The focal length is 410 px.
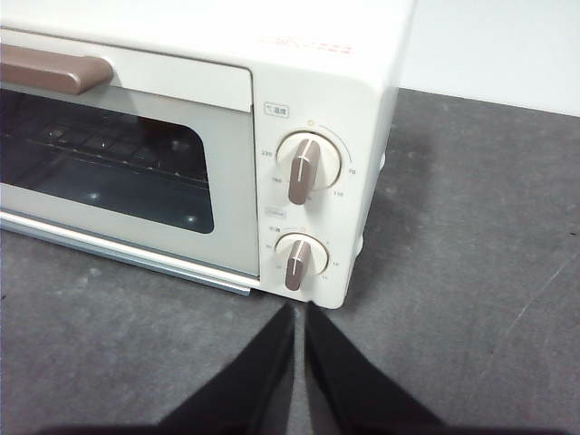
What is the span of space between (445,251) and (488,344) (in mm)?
99

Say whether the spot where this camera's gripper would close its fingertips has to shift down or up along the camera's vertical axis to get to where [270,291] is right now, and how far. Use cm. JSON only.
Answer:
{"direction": "down", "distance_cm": 2.8}

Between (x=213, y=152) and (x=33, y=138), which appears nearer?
(x=213, y=152)

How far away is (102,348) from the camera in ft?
0.981

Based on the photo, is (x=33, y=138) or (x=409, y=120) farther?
(x=409, y=120)

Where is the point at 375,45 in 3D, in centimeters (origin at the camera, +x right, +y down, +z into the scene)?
(4.0, -8.8, 21.2)

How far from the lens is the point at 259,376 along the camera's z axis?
0.080 metres

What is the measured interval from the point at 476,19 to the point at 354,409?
25.41 inches

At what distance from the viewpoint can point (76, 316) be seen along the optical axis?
31.8cm

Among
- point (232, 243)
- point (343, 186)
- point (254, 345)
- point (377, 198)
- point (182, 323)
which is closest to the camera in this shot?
point (254, 345)

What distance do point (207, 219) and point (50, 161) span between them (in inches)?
5.33

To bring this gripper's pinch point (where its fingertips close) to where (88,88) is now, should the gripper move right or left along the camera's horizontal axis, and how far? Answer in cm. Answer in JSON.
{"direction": "left", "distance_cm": 10.9}

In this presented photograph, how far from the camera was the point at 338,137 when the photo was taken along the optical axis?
207mm

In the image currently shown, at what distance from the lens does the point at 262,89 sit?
203 millimetres

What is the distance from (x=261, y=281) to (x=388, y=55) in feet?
0.587

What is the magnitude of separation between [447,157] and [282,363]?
0.480 metres

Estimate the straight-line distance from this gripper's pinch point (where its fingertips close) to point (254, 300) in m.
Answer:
0.222

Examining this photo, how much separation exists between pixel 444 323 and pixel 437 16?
18.29 inches

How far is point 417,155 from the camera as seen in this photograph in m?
0.516

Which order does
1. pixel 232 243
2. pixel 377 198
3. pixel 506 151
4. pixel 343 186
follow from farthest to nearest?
pixel 506 151 → pixel 377 198 → pixel 232 243 → pixel 343 186

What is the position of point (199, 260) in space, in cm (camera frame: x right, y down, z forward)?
(-7.6, 3.4, 31.8)

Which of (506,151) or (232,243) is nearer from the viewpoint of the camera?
(232,243)

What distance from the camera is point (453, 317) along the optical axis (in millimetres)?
334

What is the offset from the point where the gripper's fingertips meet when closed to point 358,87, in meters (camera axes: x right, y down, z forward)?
(0.027, -0.089, 0.065)

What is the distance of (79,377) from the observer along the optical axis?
0.282 m

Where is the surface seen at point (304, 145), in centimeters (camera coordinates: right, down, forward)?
(0.3, -3.6, 20.8)

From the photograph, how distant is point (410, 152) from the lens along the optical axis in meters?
0.521
